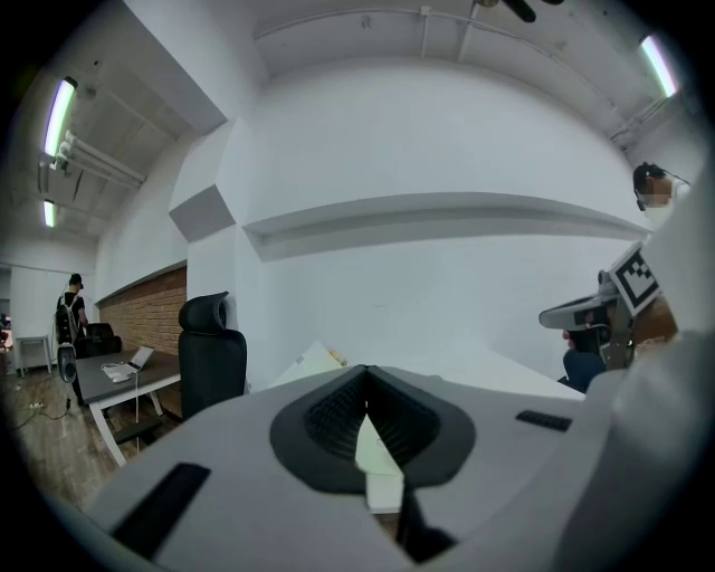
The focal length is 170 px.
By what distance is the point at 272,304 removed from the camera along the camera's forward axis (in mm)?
802

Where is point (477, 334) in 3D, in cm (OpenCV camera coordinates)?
(56.1, 23.2, 69.9)

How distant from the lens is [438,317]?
723 millimetres

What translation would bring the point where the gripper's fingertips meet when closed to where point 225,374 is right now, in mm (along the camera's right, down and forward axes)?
(-473, 252, 339)

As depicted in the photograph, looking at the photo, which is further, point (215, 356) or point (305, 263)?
point (305, 263)

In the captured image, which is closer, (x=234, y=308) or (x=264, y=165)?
(x=234, y=308)

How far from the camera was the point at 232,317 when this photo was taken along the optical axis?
615 mm

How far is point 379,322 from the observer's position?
74.7 cm

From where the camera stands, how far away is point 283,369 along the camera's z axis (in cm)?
77.5

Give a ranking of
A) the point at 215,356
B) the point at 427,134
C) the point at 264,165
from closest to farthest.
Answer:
1. the point at 215,356
2. the point at 427,134
3. the point at 264,165

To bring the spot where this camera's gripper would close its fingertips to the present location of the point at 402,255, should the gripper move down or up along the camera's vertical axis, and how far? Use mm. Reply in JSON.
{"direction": "up", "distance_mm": 196}

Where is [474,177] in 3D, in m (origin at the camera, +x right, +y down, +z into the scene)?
(0.501, -0.482, 0.583)

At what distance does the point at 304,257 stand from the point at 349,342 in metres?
0.461

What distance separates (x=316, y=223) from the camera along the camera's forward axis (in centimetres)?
80.0

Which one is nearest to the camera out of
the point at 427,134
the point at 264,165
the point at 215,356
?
the point at 215,356

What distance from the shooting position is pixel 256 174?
687 mm

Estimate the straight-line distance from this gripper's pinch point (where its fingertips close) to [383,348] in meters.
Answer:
0.675

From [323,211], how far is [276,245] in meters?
0.327

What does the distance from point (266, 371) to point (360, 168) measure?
1046 millimetres

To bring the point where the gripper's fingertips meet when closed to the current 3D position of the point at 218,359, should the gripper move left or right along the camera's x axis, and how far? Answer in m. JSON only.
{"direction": "left", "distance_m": 0.517}

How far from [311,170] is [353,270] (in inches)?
19.81

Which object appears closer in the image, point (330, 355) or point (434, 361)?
point (330, 355)

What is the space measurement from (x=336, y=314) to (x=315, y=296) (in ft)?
0.434

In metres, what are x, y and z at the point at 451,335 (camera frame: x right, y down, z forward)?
(0.424, 0.230, 0.712)

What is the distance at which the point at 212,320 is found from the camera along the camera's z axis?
0.481 metres

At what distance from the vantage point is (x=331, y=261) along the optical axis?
0.785 metres

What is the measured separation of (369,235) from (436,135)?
0.606m
